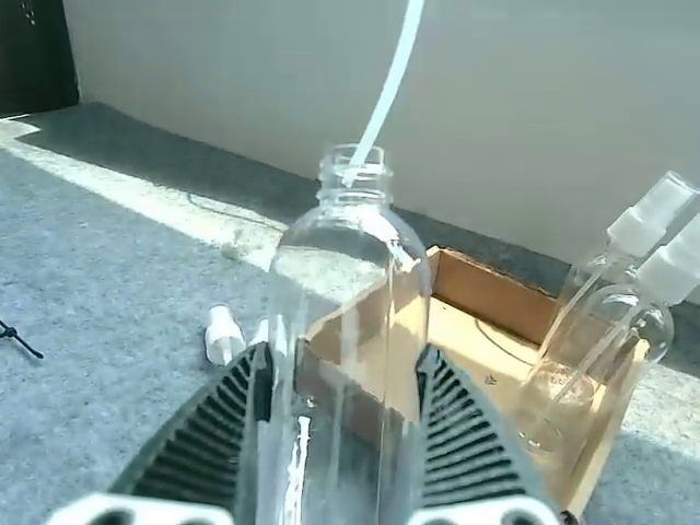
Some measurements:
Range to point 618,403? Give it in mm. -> The depth is 257 millimetres.
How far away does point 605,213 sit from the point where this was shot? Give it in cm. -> 42.3 centimetres, roughly.
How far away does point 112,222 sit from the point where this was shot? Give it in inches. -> Point 112,222 sits about 17.0 inches away.
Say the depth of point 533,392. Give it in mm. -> It's 309 millimetres away.
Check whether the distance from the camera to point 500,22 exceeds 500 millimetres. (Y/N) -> N
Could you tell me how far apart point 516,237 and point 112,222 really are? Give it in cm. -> Estimated: 36.8 centimetres.
